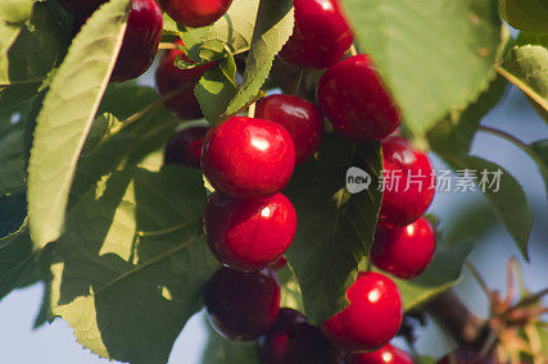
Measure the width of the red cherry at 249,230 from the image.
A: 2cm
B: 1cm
A
